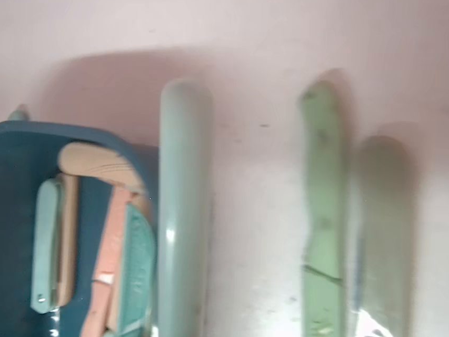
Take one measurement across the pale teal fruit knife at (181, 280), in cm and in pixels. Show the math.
Actual size ≈ 1.3 cm
Edges: (157, 280), (208, 281)
Size in pixels = sqrt((208 - 157)^2 + (281 - 280)^2) = 51 px
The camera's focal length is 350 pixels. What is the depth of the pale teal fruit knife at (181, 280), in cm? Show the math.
Depth = focal length * actual size / size in pixels = 350 * 1.3 / 51 = 8.9 cm
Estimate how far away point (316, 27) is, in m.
0.182
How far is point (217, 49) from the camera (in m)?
0.213
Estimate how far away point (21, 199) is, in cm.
26.8
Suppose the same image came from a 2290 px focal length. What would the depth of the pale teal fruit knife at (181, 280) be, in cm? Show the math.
Depth = focal length * actual size / size in pixels = 2290 * 1.3 / 51 = 58.4 cm
